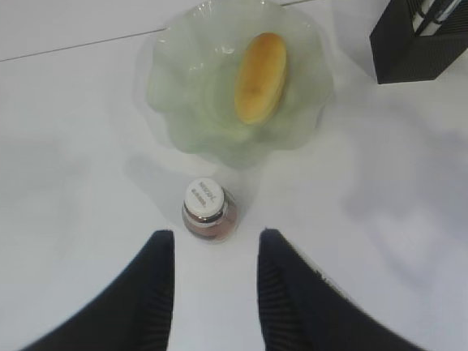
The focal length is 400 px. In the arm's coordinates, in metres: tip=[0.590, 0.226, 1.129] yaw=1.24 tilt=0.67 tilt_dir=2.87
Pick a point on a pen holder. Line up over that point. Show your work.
Pen holder: at (405, 57)
Where the gripper would land: (225, 273)
Error right in the image: about 0.202 m
Error up in the image: about 0.234 m
Image right, in the arm's axes = (cos(yaw), sin(yaw)) = (cos(1.24), sin(1.24)) = (0.325, 0.946)
Image up, in the arm's axes = (-sin(yaw), cos(yaw)) = (-0.946, 0.325)
Move = error right * image right + error up * image up = 0.202 * (0.325, 0.946) + 0.234 * (-0.946, 0.325) = (-0.156, 0.267) m
Target = tip + move = (0.590, 0.226) + (-0.156, 0.267) = (0.434, 0.493) m
Distance to move = sqrt((-0.156)^2 + 0.267^2) = 0.309 m
Already lined up (within 0.02 m)? 0.309 >= 0.02, so no
